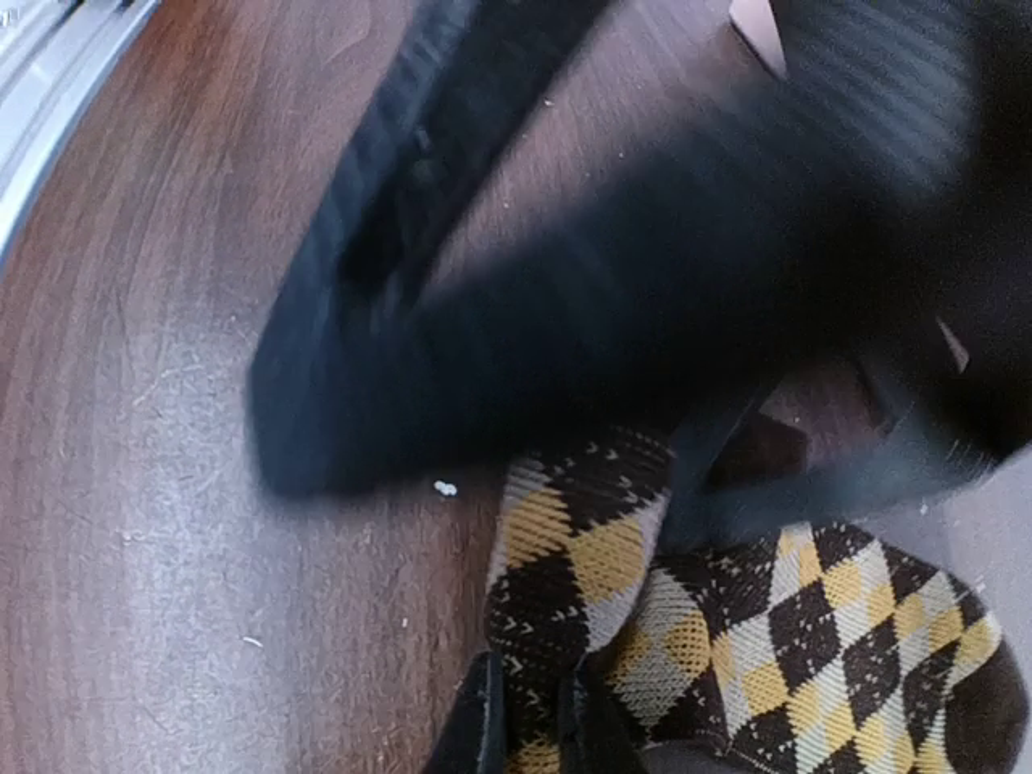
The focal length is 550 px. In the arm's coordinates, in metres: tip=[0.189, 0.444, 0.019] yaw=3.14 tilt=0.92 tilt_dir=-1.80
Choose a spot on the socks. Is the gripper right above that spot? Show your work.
Socks: pixel (774, 629)
Spot straight below the gripper: (532, 676)
Error right in the image ≈ 0.063 m
Error up in the image ≈ 0.005 m
Image right, in the arm's axes = (cos(yaw), sin(yaw)) = (cos(3.14), sin(3.14)) = (-1.000, 0.002)
Image up, in the arm's axes = (-sin(yaw), cos(yaw)) = (-0.002, -1.000)
Move = error right * image right + error up * image up = 0.063 * (-1.000, 0.002) + 0.005 * (-0.002, -1.000) = (-0.063, -0.005) m
Goal = tip + move = (0.189, 0.444) + (-0.063, -0.005) = (0.126, 0.439) m
Distance to move = sqrt((-0.063)^2 + (-0.005)^2) = 0.063 m
Lined up (within 0.02 m)? 0.063 >= 0.02, so no
